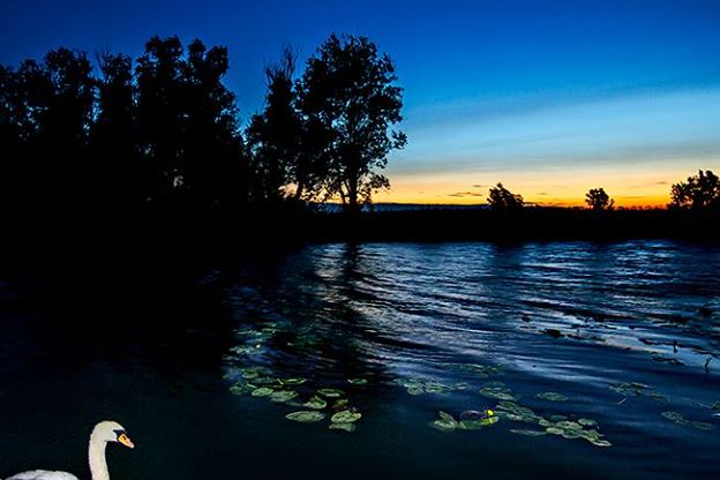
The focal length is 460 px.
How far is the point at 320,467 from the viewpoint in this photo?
20.8 feet

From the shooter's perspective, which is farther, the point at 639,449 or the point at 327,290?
the point at 327,290

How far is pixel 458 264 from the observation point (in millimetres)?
31887

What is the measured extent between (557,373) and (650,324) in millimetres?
6542

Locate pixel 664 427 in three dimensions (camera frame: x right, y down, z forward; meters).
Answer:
(4.66, 2.91, 7.72)

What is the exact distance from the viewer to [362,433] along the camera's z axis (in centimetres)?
736

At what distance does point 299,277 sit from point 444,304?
10.0 meters

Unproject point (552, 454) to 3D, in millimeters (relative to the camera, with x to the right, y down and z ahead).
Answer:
(2663, 3017, 6850)

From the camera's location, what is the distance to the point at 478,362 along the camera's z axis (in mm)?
10847

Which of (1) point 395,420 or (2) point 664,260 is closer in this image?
(1) point 395,420

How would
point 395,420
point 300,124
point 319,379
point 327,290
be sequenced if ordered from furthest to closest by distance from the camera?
1. point 300,124
2. point 327,290
3. point 319,379
4. point 395,420

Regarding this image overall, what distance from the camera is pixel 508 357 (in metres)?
11.3

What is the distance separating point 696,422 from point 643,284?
1689cm

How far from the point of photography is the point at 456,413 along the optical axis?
8.11 metres

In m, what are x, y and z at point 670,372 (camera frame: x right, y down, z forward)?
(6.36, 2.74, 10.31)

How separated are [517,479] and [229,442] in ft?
13.4

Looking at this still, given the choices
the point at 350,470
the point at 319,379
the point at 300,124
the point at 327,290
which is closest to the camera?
the point at 350,470

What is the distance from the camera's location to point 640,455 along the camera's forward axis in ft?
22.6

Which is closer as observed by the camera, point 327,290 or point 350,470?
point 350,470

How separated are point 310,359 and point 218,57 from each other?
42611mm

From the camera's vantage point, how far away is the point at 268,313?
16.8m

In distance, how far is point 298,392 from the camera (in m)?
8.90

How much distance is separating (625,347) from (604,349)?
57 centimetres
